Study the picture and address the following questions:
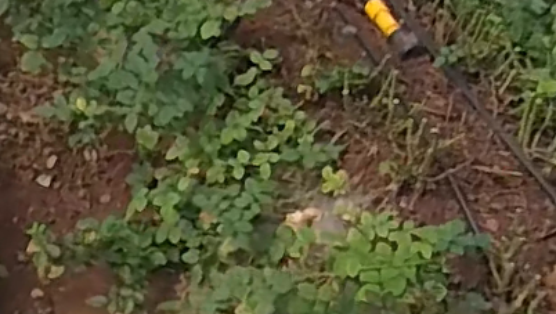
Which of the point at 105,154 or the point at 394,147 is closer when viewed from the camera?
the point at 394,147

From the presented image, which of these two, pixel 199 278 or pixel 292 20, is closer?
pixel 199 278

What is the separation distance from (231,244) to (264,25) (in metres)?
0.591

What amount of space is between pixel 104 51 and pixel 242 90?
463 mm

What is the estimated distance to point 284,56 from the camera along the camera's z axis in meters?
1.748

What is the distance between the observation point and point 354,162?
1.555 metres

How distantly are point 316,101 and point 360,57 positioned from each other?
130mm

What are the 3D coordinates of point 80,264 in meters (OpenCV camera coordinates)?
(-0.396, 0.217, 1.551)

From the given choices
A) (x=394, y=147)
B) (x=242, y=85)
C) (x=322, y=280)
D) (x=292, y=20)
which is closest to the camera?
(x=322, y=280)

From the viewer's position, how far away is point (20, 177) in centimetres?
184.8

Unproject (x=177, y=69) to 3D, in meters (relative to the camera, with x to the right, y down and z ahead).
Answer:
(-0.194, -0.169, 1.497)

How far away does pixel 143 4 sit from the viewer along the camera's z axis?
1893 millimetres

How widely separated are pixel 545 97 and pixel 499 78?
100 mm

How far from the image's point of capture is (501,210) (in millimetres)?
1498

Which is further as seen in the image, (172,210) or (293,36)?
(293,36)

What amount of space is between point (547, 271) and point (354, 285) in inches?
14.78

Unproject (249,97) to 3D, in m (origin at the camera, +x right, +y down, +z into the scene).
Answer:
(-0.059, -0.124, 1.614)

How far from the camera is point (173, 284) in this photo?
5.320 feet

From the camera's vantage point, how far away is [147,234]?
1600 mm

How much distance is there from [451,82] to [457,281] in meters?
0.532

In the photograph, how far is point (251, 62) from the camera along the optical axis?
5.668ft

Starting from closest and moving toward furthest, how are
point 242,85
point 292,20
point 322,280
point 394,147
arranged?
point 322,280 → point 394,147 → point 242,85 → point 292,20

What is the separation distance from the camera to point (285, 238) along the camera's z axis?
5.021ft
